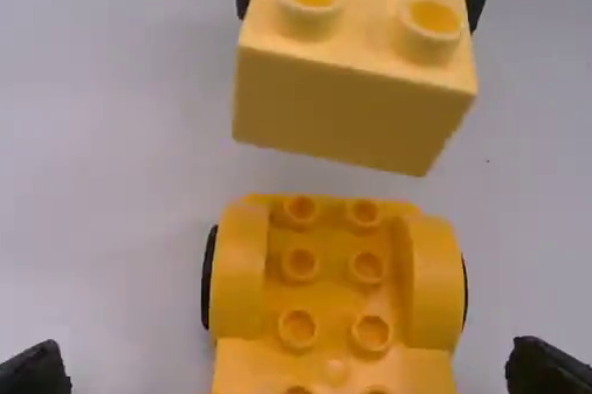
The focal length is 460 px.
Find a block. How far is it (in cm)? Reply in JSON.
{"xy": [352, 60], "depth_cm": 6.0}
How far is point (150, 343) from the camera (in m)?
0.12
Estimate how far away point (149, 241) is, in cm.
13.9
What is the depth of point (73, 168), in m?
0.15
